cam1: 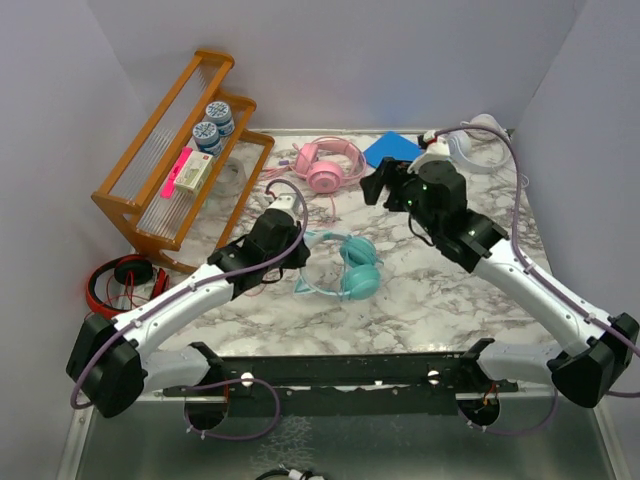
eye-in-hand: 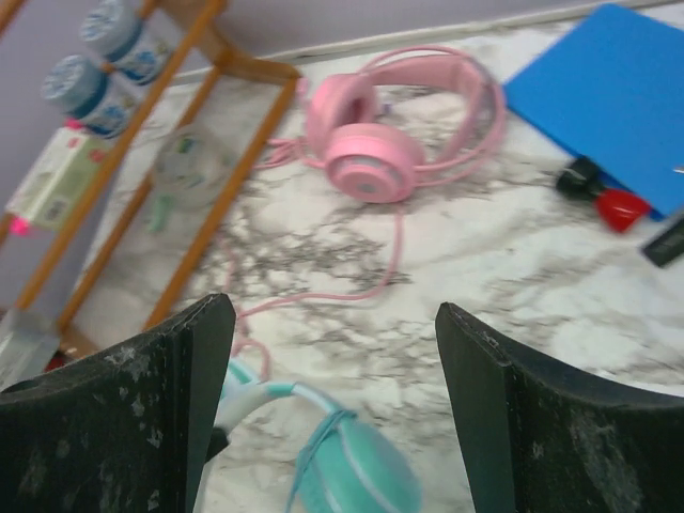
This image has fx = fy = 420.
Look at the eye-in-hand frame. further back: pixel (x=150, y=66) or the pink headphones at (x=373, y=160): pixel (x=150, y=66)
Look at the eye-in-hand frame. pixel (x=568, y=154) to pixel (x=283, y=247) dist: 339 millimeters
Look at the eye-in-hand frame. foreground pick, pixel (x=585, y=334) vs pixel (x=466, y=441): pixel (x=466, y=441)
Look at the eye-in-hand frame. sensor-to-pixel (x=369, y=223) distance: 494 millimeters
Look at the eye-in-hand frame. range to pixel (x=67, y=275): 679 millimeters
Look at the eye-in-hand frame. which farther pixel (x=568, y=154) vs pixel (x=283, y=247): pixel (x=283, y=247)
